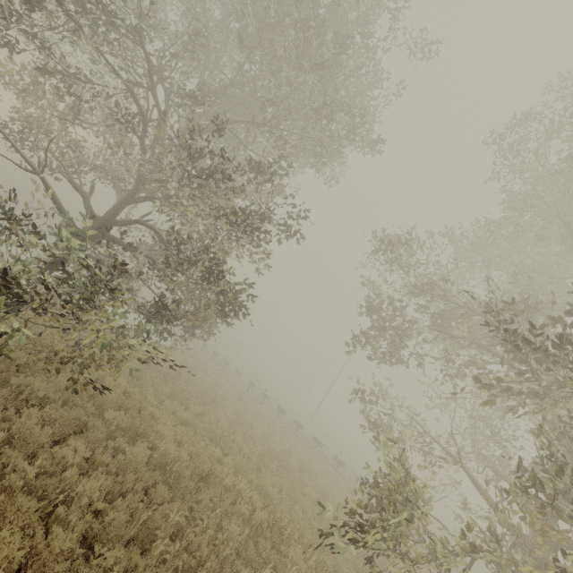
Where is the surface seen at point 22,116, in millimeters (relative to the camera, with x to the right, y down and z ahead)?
(-6500, -4182, 7062)

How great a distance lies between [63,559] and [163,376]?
10.1 meters

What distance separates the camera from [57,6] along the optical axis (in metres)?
5.62

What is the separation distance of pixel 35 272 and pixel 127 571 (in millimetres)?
5795

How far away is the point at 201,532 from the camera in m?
5.41

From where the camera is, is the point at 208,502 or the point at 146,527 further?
the point at 208,502

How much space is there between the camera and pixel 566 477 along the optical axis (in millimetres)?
4168

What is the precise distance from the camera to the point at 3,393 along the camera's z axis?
544cm

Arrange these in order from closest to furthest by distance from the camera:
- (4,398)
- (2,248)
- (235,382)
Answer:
(4,398), (2,248), (235,382)

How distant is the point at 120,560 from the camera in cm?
432

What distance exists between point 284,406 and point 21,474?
32444 millimetres

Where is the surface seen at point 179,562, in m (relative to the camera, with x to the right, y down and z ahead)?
(-1.66, 4.28, 4.44)

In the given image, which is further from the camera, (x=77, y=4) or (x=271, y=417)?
(x=271, y=417)

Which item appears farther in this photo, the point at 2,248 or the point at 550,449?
the point at 2,248

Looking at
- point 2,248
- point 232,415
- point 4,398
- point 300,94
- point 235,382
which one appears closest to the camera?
point 4,398

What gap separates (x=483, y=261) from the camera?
13.4 m

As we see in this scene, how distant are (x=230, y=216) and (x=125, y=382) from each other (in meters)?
7.48

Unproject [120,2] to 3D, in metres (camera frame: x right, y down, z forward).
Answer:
(-3.90, -6.68, 6.73)

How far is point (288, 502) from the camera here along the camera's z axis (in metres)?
9.52

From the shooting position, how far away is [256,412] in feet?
61.9

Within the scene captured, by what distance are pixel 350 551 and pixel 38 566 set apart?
31.4 feet

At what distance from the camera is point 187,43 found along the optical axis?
882cm
